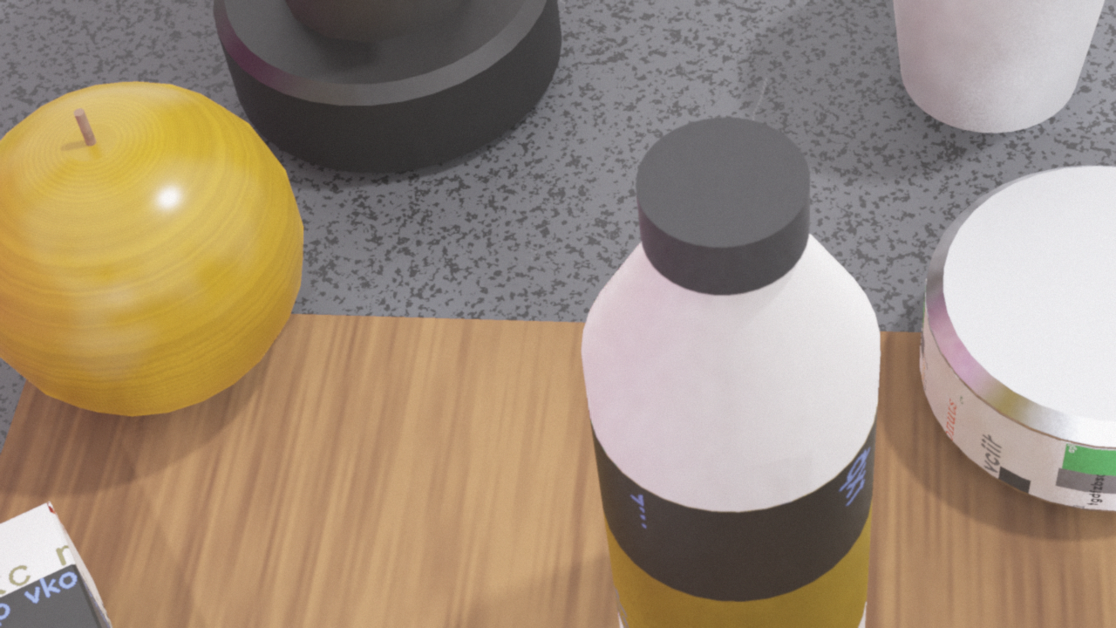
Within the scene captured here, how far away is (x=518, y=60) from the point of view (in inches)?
21.30

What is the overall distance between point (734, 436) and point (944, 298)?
5.03 inches

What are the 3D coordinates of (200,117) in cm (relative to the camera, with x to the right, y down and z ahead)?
(-8.6, -4.8, 47.3)

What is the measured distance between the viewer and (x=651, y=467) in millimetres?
364

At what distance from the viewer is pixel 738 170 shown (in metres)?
0.338

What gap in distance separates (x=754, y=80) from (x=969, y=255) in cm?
11.5

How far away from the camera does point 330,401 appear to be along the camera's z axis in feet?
1.658

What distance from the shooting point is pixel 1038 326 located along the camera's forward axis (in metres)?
0.455

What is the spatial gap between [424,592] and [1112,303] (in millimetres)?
176

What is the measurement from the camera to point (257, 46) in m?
0.540

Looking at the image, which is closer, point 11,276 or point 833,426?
point 833,426

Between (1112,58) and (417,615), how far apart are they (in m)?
0.256

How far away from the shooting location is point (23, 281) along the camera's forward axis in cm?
45.5

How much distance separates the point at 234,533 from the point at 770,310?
0.190m

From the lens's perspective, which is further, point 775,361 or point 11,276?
point 11,276

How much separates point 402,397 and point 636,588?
0.380ft

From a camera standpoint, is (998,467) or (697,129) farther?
(998,467)

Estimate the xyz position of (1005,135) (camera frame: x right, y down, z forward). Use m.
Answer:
(0.124, -0.049, 0.541)

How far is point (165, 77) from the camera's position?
23.11 inches

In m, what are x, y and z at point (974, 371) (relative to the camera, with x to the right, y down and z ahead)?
(0.096, 0.013, 0.451)

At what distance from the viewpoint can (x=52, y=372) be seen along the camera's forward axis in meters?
0.467
